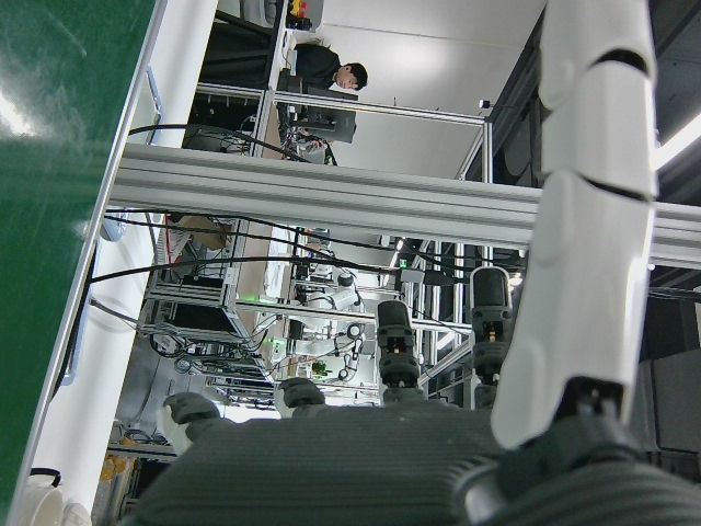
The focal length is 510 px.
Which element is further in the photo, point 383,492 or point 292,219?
point 292,219

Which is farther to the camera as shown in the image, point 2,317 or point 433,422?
point 2,317

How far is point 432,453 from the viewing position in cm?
9.5

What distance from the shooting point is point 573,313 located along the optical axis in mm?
82

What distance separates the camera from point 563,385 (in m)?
0.081

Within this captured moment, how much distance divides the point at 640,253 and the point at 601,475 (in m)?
0.035

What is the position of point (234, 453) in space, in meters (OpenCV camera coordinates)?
(-0.022, 0.034, 0.094)

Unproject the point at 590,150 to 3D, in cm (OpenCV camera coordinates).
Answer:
(4.1, -2.0, 8.8)

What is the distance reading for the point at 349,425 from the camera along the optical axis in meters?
0.104

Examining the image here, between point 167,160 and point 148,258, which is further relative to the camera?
point 148,258

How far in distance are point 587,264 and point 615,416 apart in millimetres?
24

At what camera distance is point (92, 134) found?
33.3 centimetres

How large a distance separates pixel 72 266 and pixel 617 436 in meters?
0.334

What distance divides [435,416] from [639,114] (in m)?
0.069

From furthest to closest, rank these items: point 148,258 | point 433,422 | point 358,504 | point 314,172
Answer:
point 148,258 → point 314,172 → point 433,422 → point 358,504

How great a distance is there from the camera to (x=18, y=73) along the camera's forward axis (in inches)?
9.75

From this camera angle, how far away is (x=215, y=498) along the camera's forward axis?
3.27 inches

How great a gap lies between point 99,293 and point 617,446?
1.047 m

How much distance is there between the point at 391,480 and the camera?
0.285 ft

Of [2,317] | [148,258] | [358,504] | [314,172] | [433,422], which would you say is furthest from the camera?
[148,258]

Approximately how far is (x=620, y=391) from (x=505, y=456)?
2.2 cm

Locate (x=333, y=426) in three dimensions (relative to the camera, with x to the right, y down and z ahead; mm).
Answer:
(-4, 33, 104)

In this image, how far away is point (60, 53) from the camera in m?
0.284
